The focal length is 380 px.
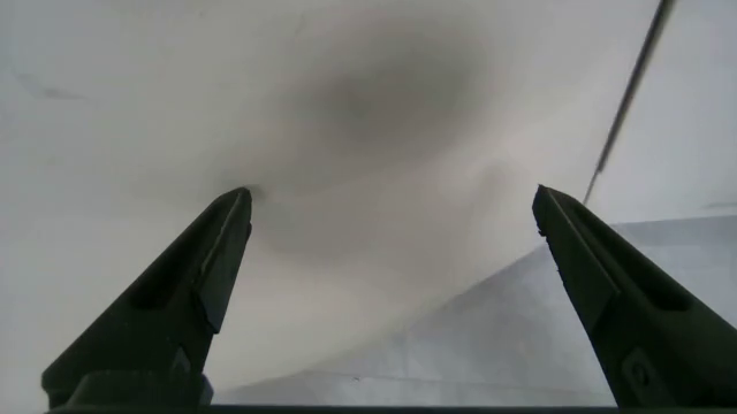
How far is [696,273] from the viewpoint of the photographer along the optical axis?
536mm

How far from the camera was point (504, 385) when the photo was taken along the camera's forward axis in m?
0.60

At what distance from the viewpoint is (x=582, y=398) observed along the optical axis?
1.819 feet
